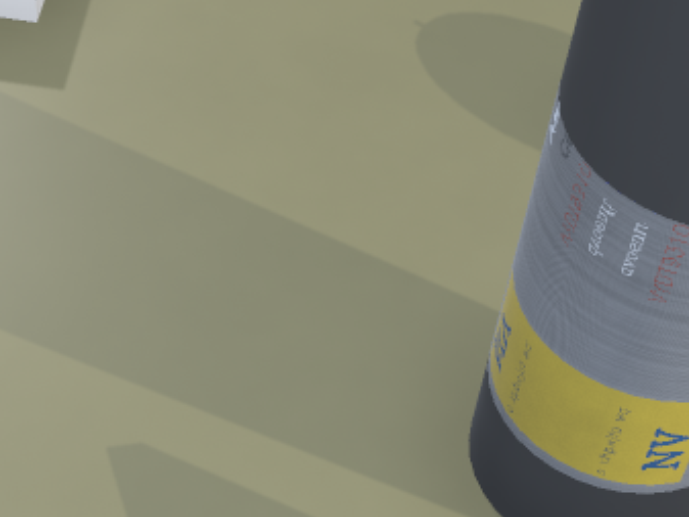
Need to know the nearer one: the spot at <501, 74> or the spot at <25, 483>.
the spot at <25, 483>
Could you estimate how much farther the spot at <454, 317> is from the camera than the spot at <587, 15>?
18.0 centimeters
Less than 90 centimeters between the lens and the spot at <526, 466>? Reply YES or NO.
YES
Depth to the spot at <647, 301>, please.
44.4 centimeters
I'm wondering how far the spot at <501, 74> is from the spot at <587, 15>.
27.8 centimeters
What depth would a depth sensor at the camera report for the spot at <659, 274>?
43.6 centimeters
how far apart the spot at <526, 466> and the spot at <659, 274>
10.5 centimeters
